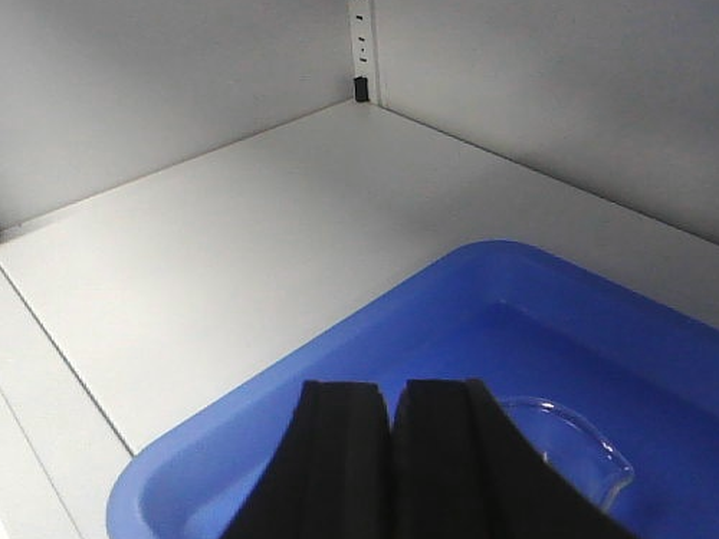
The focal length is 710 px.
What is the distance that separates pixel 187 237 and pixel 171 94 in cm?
13.6

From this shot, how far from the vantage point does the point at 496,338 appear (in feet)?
1.29

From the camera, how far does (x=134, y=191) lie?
0.57 metres

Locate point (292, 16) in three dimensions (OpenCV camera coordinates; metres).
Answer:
(-0.057, -0.215, 0.602)

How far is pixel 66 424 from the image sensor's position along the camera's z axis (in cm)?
37.3

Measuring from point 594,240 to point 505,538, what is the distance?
0.42 m

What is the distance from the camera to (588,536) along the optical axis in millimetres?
72

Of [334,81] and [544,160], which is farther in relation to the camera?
[334,81]

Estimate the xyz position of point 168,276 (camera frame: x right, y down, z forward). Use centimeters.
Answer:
(-12.4, 0.5, 47.1)

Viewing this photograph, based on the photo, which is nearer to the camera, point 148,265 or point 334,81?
point 148,265

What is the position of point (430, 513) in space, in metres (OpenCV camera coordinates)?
(0.008, 0.027, 0.079)

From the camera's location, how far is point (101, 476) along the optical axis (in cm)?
34.5

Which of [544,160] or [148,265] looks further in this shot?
[544,160]

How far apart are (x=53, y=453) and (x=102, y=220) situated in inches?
8.67

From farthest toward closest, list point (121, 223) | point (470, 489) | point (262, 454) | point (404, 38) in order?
point (404, 38), point (121, 223), point (262, 454), point (470, 489)

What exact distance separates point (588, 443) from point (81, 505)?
0.23m

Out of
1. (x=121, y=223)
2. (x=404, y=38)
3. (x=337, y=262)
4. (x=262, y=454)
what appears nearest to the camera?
(x=262, y=454)

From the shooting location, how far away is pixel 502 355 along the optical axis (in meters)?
0.38

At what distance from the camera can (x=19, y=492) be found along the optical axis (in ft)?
1.13

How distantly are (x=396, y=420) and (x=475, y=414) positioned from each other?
0.01m

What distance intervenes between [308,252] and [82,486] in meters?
0.20

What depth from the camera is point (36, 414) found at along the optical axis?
38.0 cm

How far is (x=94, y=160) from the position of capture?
0.56 meters
